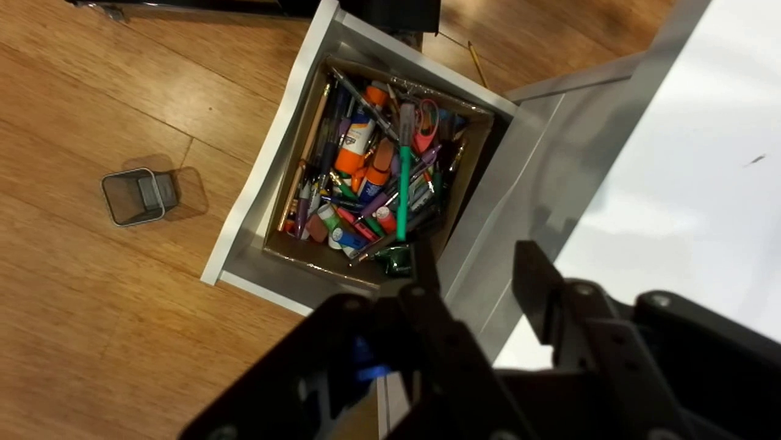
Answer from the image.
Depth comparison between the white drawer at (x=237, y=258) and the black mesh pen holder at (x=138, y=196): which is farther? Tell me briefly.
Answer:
The black mesh pen holder.
